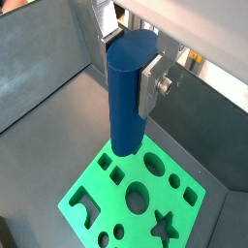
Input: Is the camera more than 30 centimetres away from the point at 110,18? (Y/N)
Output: N
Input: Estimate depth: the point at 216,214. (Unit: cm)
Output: 36.6 centimetres
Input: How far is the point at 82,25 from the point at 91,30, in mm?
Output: 44 millimetres
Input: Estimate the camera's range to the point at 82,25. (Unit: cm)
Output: 51.5 centimetres
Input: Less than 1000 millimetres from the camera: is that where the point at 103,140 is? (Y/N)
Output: Y
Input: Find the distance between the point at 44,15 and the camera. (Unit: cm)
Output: 44.4 centimetres
